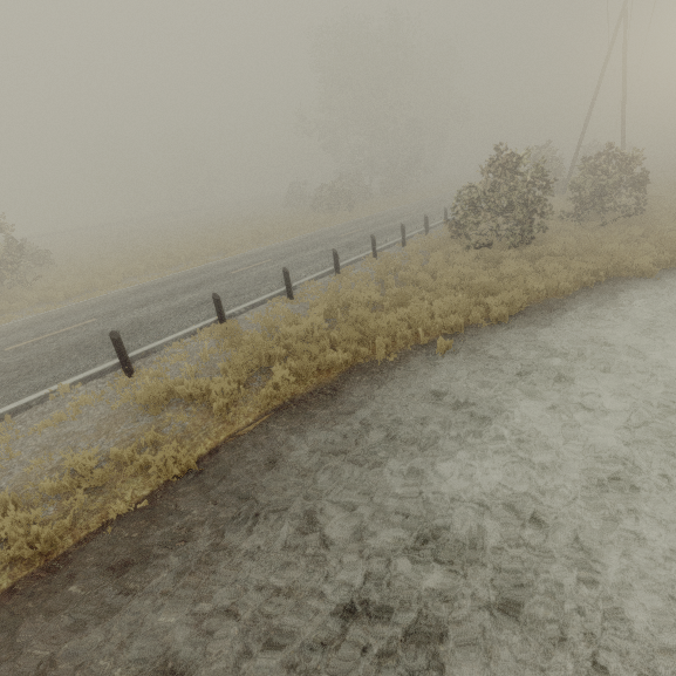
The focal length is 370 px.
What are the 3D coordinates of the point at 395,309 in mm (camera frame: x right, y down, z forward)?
(1532, -755, 9807)

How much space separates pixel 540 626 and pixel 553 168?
2933cm

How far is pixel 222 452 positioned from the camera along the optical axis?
6052mm

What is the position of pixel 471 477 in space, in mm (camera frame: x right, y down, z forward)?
(1810, 1871, 5040)

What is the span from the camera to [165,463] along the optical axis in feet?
19.4

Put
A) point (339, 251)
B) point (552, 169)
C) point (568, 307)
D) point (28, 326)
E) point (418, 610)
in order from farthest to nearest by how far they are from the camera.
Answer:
1. point (552, 169)
2. point (339, 251)
3. point (28, 326)
4. point (568, 307)
5. point (418, 610)

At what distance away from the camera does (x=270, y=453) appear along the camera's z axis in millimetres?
5897

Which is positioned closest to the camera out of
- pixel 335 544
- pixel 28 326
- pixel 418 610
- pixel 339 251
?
pixel 418 610

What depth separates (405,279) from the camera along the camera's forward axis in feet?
40.4

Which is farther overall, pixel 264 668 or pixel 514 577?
pixel 514 577

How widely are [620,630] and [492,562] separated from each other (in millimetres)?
1120

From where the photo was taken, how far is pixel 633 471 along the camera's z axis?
15.7 feet

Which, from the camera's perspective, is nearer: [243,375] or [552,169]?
[243,375]

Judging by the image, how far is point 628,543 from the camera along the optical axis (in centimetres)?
399

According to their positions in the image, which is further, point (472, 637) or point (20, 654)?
point (20, 654)

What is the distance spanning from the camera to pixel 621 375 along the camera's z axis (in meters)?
6.65

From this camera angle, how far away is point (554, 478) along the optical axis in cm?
485

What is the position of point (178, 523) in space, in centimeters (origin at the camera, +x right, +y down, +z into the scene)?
(-203, 236, 495)

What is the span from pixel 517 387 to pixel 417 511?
3299 millimetres

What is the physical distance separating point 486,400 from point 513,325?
3.23 meters

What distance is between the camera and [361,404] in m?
6.77
